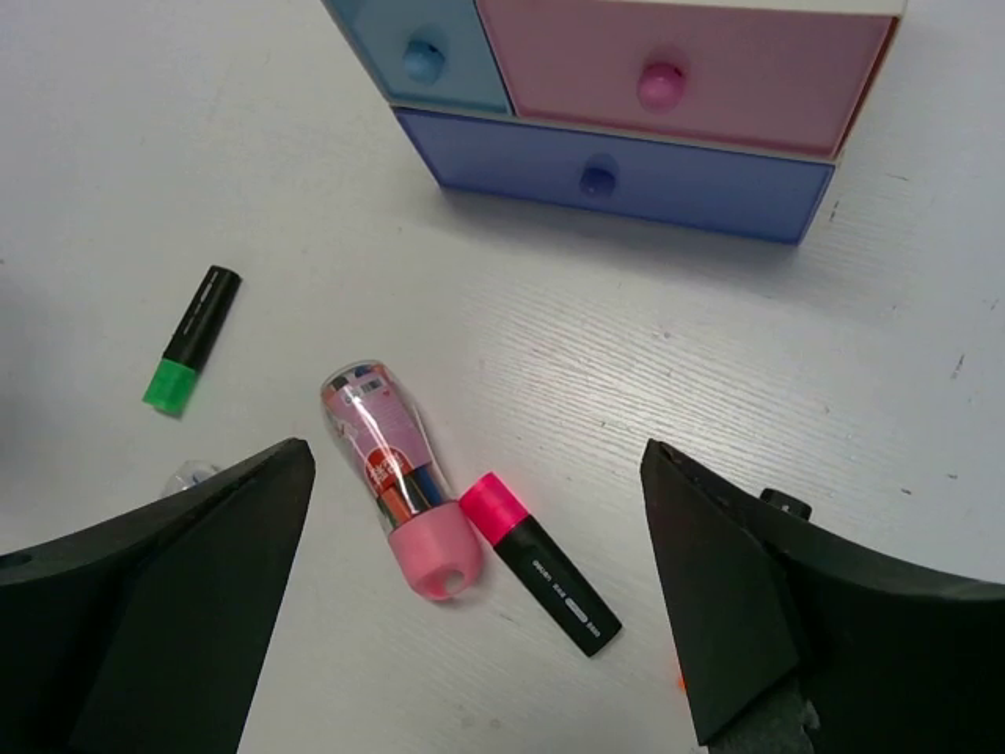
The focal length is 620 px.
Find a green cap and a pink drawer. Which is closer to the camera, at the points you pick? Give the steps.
Green cap: pixel (173, 384), depth: about 40.7 cm
Pink drawer: pixel (745, 77), depth: about 23.8 cm
Depths: 23.8 < 40.7
Closer: pink drawer
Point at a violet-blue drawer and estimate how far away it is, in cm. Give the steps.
Location: (696, 187)
Opposite edges: (419, 152), (818, 204)
Size in pixels = sqrt((818 - 419)^2 + (204 - 152)^2) = 402 px
Real size: about 22.5 cm
Depth = focal length * real size / size in pixels = 620 * 22.5 / 402 = 34.7 cm
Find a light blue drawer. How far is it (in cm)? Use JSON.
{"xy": [424, 47], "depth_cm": 28.0}
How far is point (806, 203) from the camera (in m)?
0.299
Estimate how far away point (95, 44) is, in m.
0.545
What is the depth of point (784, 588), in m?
0.078
